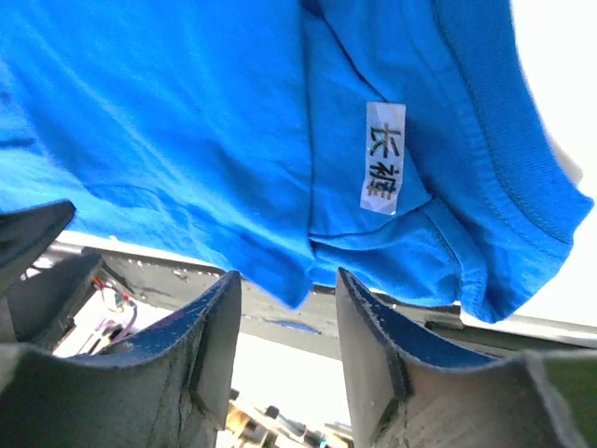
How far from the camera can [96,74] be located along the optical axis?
0.533 feet

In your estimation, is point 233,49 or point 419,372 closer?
point 419,372

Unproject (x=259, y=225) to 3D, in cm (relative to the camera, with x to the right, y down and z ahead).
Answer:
(-1.9, -0.1, 17.8)

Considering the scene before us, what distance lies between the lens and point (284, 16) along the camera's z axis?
10.7 cm

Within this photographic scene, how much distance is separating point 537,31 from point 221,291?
11.2 cm

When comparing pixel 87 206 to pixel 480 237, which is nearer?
pixel 480 237

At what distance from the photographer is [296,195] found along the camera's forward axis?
161mm

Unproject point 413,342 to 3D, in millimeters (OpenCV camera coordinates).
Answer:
(25, 25, 78)

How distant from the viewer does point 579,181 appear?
4.63 inches

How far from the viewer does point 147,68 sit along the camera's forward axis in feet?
0.502

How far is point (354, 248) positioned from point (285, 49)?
8.1 cm

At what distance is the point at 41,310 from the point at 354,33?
235 millimetres

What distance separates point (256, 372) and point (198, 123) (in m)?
0.489

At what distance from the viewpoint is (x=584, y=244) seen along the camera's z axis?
135 mm

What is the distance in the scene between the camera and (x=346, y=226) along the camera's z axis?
0.149 m

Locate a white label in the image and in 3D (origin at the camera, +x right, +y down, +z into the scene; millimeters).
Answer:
(383, 157), at (31, -25, 130)

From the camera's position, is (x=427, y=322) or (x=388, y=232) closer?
(x=388, y=232)

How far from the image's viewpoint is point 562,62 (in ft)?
0.312
